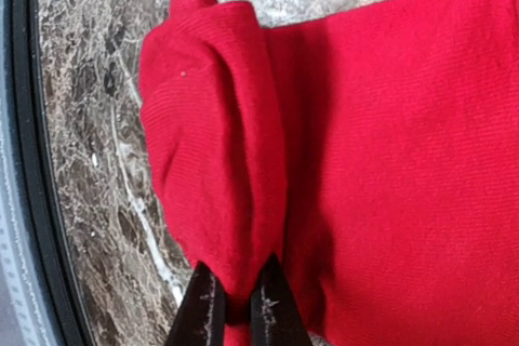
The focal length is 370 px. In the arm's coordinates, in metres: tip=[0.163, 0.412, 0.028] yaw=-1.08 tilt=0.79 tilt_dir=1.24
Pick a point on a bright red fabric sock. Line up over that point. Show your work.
Bright red fabric sock: at (396, 145)
Where the gripper would land: (279, 247)
Gap right in the picture: about 0.032 m
Gap up in the picture: about 0.030 m
Picture right, in the arm's axes = (cos(yaw), sin(yaw)) = (cos(-1.08), sin(-1.08)) = (0.471, -0.882)
Picture up, in the arm's axes = (-sin(yaw), cos(yaw)) = (0.882, 0.471)
Move = gap right * picture right + gap up * picture up = 0.032 * (0.471, -0.882) + 0.030 * (0.882, 0.471) = (0.042, -0.014) m
Target = tip + move = (0.163, 0.412) + (0.042, -0.014) = (0.205, 0.398) m
Length of the move = sqrt(0.042^2 + (-0.014)^2) = 0.044 m
Lined up before the move (within 0.02 m)? 0.044 >= 0.02, so no
